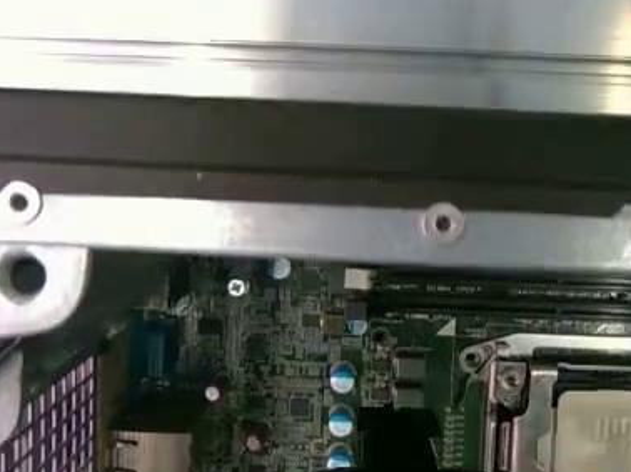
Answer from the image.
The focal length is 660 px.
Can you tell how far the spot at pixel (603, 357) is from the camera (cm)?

22.8 centimeters

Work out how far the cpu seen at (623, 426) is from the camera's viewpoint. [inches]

8.9 inches

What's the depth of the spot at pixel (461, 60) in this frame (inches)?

9.8 inches

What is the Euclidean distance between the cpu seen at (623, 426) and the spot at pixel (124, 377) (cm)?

17.0 centimeters

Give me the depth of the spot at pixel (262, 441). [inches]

9.3 inches

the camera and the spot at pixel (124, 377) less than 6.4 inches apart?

no

